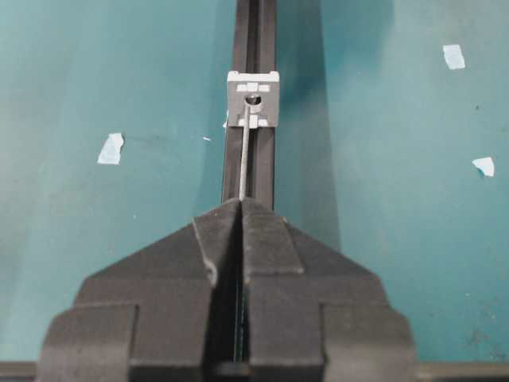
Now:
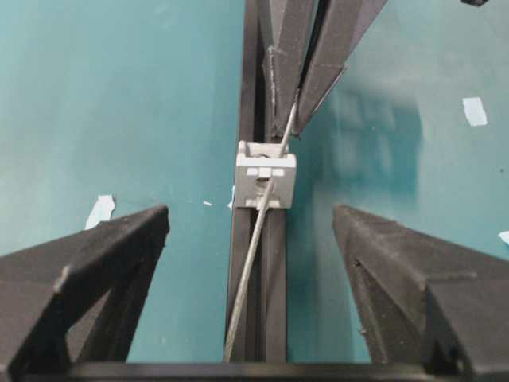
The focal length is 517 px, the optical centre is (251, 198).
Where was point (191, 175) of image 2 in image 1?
[192, 115]
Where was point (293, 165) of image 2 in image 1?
[277, 80]
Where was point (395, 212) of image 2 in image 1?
[378, 143]
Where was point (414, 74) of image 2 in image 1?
[398, 25]
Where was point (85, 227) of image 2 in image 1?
[97, 160]
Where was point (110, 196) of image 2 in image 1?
[119, 134]
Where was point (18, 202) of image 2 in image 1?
[37, 140]
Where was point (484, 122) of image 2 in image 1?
[463, 66]
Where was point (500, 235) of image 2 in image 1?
[473, 162]
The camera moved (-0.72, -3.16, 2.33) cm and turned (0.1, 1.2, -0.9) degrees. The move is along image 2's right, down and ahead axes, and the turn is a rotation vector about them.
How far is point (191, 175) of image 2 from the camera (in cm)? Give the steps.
In image 1: (192, 115)
Lens distortion: small
Without the rotation = (192, 115) rotated by (-0.1, -1.2, 0.9) degrees = (182, 115)
Shift in y = 115 - 175 = -60 px
Pixels from centre = 115 - 198 = -83 px
Depth = (focal length * move down - pixels from centre * move ahead) / shift = (517 * (-3.16) - (-83) * 2.33) / (-60) = (-1633.72 - (-193.39)) / (-60) = -1440.33 / (-60) = 24.0 cm
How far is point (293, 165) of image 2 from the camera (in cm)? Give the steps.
In image 1: (277, 80)
Lens distortion: small
Without the rotation = (277, 80) rotated by (-0.1, -1.2, 0.9) degrees = (268, 81)
Shift in y = 81 - 165 = -84 px
Pixels from centre = 81 - 198 = -117 px
Depth = (focal length * move down - pixels from centre * move ahead) / shift = (517 * (-3.16) - (-117) * 2.33) / (-84) = (-1633.72 - (-272.61)) / (-84) = -1361.11 / (-84) = 16.2 cm
